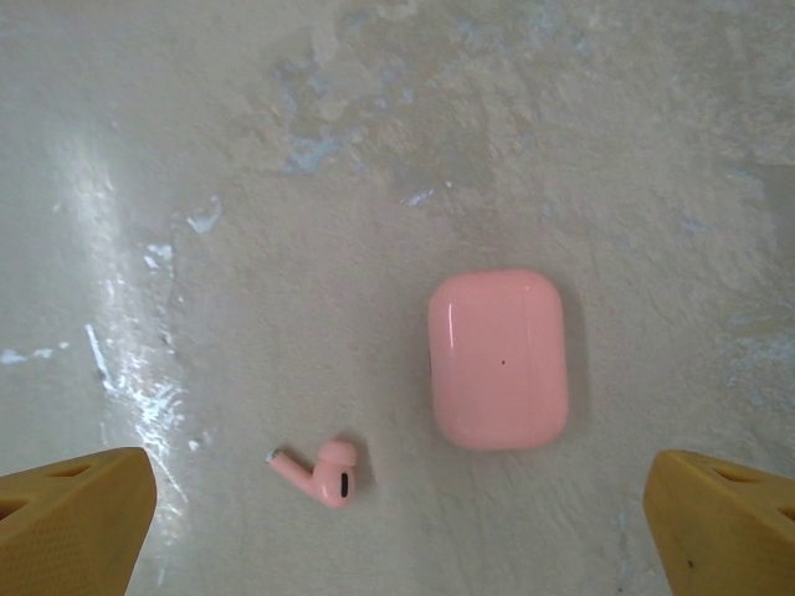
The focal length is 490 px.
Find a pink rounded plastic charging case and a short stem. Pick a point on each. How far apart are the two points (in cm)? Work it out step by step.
Pink rounded plastic charging case: pixel (498, 358), depth ≈ 15.6 cm
Short stem: pixel (321, 472), depth ≈ 16.5 cm
Gap across the image ≈ 7.0 cm
Depth gap = 16.5 - 15.6 = 0.9 cm
Distance = sqrt(gap across the image^2 + depth gap^2) = sqrt(7.0^2 + 0.9^2) = 7.1 cm
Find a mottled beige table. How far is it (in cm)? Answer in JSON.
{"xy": [186, 149], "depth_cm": 18.0}
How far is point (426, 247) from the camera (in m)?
0.178
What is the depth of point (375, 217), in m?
0.178
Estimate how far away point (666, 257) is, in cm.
17.7
